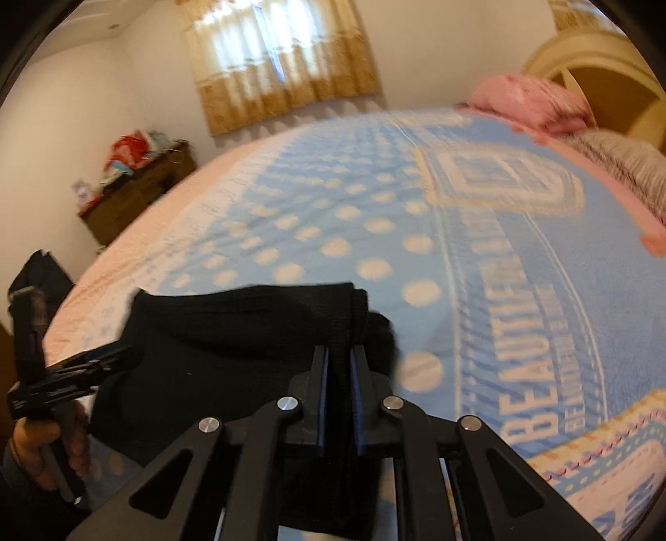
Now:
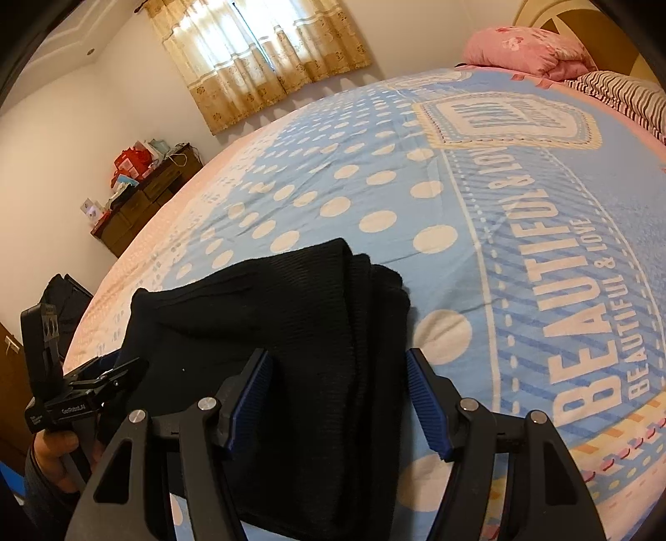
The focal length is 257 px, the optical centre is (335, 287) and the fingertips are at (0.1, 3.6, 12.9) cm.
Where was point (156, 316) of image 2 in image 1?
[157, 321]
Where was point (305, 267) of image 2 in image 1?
[315, 302]
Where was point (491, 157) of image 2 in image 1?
[479, 220]
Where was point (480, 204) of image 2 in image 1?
[462, 266]
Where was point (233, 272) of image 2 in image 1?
[243, 294]
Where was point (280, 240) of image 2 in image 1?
[285, 271]
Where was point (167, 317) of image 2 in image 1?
[171, 325]
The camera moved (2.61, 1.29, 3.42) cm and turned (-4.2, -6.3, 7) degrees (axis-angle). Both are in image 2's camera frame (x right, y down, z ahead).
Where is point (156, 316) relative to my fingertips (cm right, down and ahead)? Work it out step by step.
In image 1: (157, 321)
Lens distortion: too large to triangulate
Depth ≈ 18.1 cm
Right of the camera ≈ -15.5 cm
Down from the camera ≈ 2.5 cm
From the fingertips = (right, down, depth) − fingertips = (-15.5, 2.5, 18.1) − (0.1, 3.6, 12.9) = (-15.6, -1.1, 5.2) cm
Is that point where the fingertips would close? no
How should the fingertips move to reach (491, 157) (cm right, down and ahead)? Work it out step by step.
In image 1: (479, 220)
Lens distortion: too large to triangulate
Depth ≈ 20.2 cm
Right of the camera ≈ 16.0 cm
Down from the camera ≈ -13.4 cm
From the fingertips = (right, down, depth) − fingertips = (16.0, -13.4, 20.2) − (0.1, 3.6, 12.9) = (15.9, -17.0, 7.3) cm
Is that point where the fingertips would close? no
